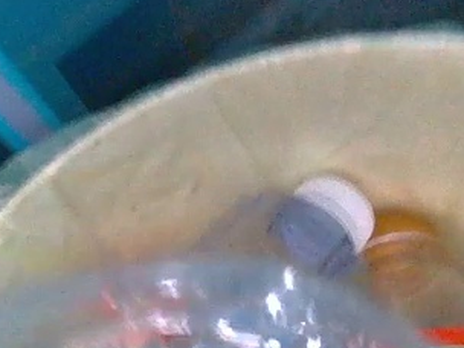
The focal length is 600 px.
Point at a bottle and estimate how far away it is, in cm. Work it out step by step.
Location: (318, 226)
Edge pixels: (234, 208), (369, 234)
Size in the image = sqrt((369 - 234)^2 + (234 - 208)^2) = 137 px
Physical size: about 5.2 cm
Distance from the camera = focal length * physical size / size in the image = 600 * 5.2 / 137 = 22.8 cm
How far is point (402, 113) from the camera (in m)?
0.18
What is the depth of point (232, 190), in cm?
21.4
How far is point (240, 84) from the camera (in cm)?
17.0
